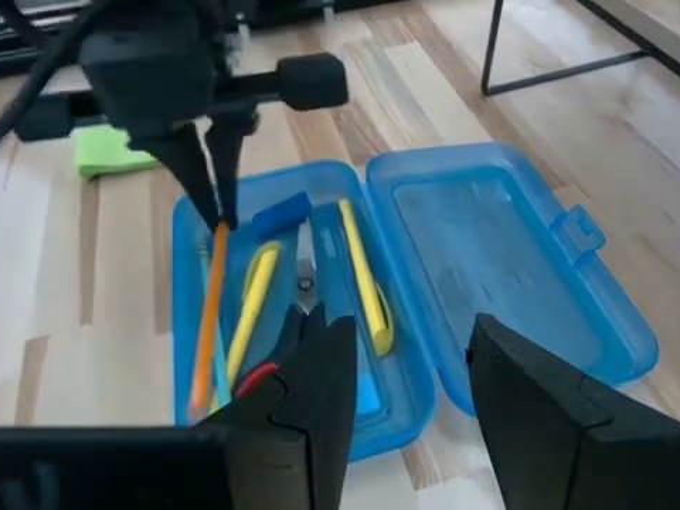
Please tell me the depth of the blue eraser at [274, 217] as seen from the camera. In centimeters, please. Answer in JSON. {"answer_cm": 37.0}
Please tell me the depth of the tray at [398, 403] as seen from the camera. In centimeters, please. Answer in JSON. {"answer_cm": 28.1}
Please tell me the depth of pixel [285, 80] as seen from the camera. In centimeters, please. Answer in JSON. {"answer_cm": 26.5}
